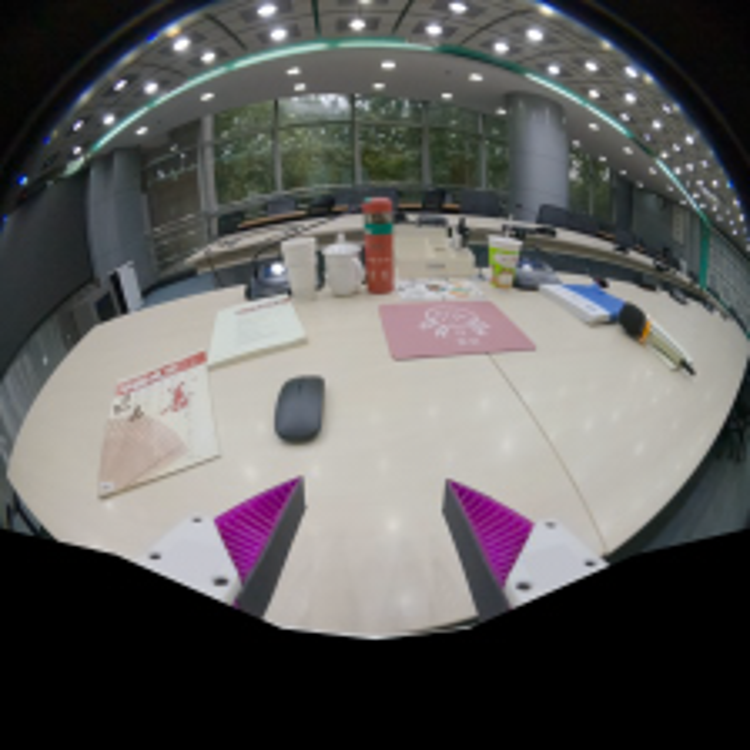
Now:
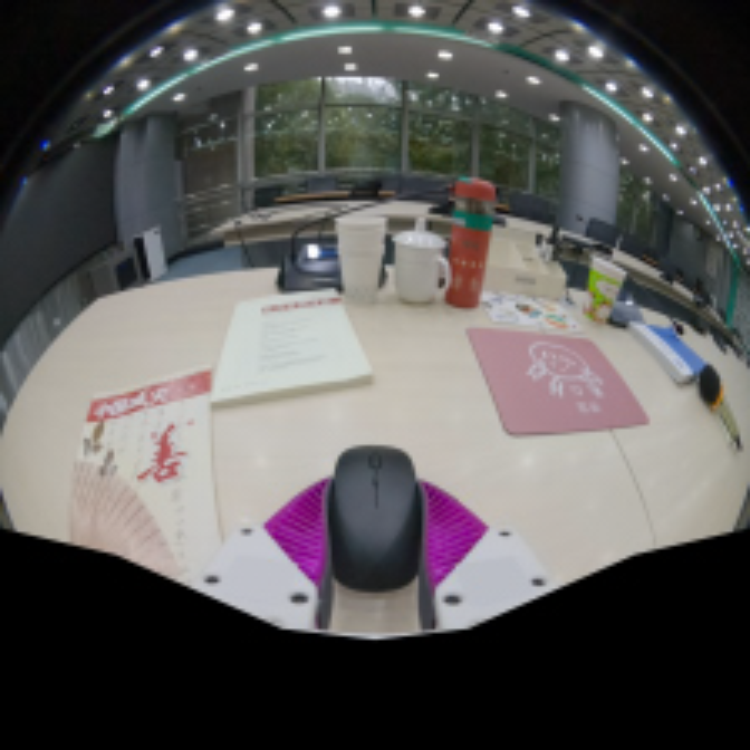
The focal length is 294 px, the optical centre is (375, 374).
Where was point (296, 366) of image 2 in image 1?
[260, 339]
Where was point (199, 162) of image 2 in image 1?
[163, 193]
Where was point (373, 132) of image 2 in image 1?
[328, 146]
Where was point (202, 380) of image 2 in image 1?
[200, 356]
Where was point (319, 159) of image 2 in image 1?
[277, 180]
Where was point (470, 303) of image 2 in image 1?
[385, 289]
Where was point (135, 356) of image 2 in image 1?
[145, 354]
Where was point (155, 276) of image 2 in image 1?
[134, 307]
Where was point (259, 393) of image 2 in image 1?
[237, 356]
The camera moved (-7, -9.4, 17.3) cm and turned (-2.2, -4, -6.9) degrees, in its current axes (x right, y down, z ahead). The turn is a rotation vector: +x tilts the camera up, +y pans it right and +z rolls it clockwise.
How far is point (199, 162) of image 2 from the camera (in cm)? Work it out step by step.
Match in image 1: (163, 193)
Lens distortion: too large to triangulate
Depth by eye: about 331.3 cm
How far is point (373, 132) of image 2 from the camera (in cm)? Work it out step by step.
Match in image 1: (328, 146)
Lens distortion: too large to triangulate
Depth by eye: about 366.2 cm
